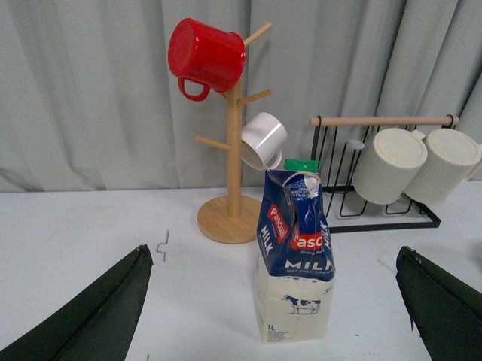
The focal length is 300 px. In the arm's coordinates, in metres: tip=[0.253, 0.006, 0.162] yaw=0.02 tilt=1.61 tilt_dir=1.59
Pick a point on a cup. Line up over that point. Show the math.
Cup: pixel (206, 56)
Going straight down, the gripper lands: below the picture
Offset right in the picture: about -0.047 m
Offset up in the picture: about 0.283 m
Picture right, in the arm's axes = (cos(yaw), sin(yaw)) = (cos(0.02), sin(0.02)) = (1.000, 0.020)
Picture up, in the arm's axes = (-sin(yaw), cos(yaw)) = (-0.020, 1.000)
Move = offset right * picture right + offset up * picture up = -0.047 * (1.000, 0.020) + 0.283 * (-0.020, 1.000) = (-0.053, 0.282) m
New position = tip + move = (0.253, 0.006) + (-0.053, 0.282) = (0.200, 0.288) m
Length of the move = sqrt((-0.053)^2 + 0.282^2) = 0.287 m
Lined up to begin with (within 0.02 m)? 0.287 >= 0.02, so no
